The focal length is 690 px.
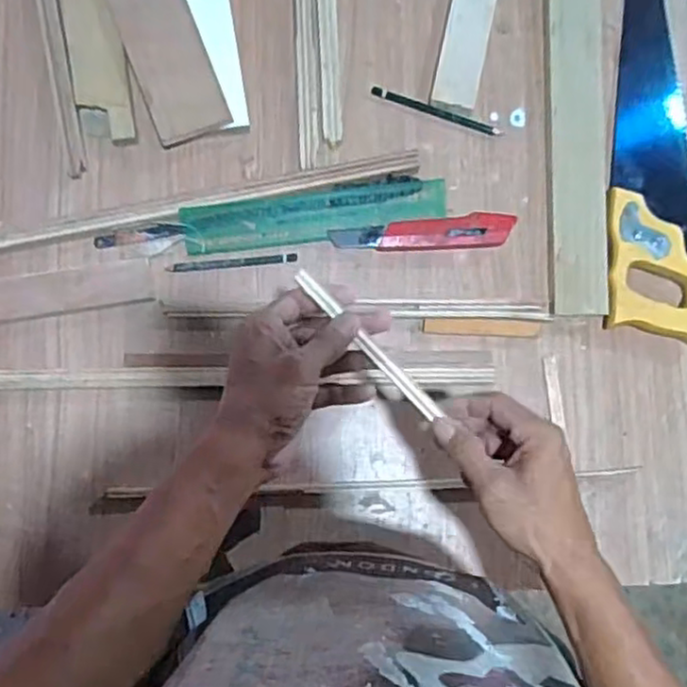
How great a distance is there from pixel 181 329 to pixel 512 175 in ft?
1.187

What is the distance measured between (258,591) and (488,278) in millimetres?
408

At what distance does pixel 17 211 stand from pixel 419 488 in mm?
466

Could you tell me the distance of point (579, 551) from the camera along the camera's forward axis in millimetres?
412

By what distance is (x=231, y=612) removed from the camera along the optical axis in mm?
359

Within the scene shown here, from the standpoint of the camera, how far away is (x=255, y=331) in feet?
1.497

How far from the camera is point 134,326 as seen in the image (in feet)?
2.244

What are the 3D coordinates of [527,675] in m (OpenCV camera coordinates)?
(0.095, 0.172, 0.335)

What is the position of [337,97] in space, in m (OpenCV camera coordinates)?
(-0.003, -0.234, 0.708)

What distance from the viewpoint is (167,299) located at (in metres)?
0.682

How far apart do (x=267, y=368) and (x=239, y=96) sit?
360 mm

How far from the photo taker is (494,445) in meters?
0.490

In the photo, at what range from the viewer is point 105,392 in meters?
0.665

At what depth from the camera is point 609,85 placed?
71.6cm

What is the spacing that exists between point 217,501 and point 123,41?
1.589 feet

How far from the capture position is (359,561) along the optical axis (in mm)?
433

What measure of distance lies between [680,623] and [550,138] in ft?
3.702

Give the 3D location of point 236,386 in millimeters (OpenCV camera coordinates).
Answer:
(-66, 30, 444)
